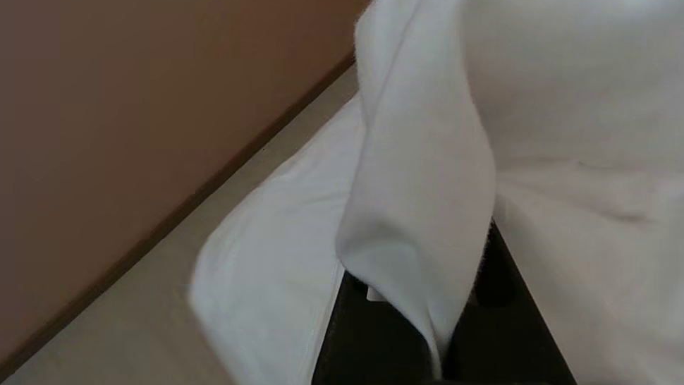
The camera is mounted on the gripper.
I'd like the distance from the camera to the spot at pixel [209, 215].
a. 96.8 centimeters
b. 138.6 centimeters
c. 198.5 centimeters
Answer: b.
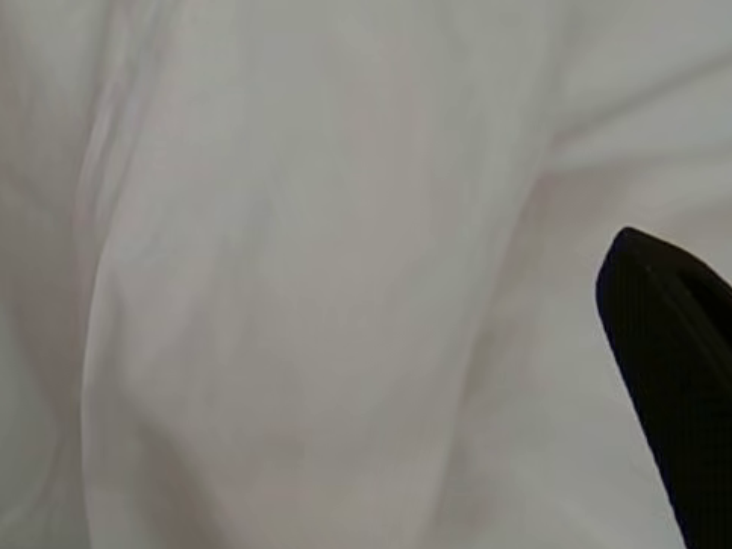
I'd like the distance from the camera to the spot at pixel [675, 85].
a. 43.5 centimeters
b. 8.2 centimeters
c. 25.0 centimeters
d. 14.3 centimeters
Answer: a.
